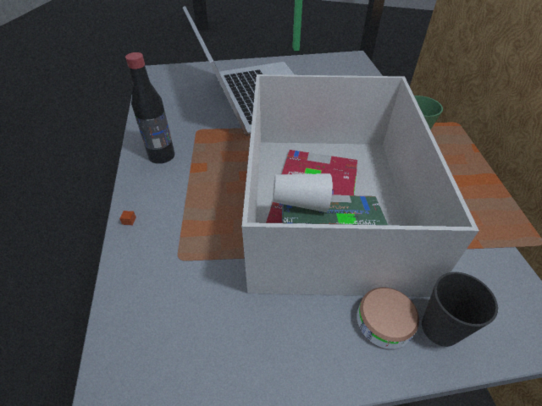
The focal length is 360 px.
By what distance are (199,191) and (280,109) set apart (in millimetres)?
251

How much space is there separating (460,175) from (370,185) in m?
0.205

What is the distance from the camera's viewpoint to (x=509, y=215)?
698mm

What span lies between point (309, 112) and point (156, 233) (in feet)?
1.342

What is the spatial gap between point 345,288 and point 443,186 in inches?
8.45

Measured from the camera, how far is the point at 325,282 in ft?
1.806

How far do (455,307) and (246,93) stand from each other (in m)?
0.723

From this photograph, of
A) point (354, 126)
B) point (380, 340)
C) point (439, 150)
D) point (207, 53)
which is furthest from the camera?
point (354, 126)

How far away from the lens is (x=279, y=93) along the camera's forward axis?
753 mm

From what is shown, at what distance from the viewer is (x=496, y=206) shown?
0.713m

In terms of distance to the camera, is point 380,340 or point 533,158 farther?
point 533,158

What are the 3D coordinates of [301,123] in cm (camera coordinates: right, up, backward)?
(7.0, 17.8, -80.7)

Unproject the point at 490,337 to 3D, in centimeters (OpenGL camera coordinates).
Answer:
(32.7, -20.1, -53.3)

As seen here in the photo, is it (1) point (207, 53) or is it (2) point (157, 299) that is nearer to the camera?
(2) point (157, 299)

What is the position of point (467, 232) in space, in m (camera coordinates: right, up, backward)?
(0.249, -0.037, -0.456)

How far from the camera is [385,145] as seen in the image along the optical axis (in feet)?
2.701

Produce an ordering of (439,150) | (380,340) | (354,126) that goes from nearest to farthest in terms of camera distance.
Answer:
(380,340) < (439,150) < (354,126)

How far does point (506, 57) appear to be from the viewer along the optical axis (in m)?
0.887

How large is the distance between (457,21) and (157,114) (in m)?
0.911

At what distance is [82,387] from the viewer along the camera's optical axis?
484mm

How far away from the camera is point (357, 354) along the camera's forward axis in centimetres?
51.5

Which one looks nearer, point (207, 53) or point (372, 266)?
point (372, 266)

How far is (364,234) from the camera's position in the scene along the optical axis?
46.4 cm
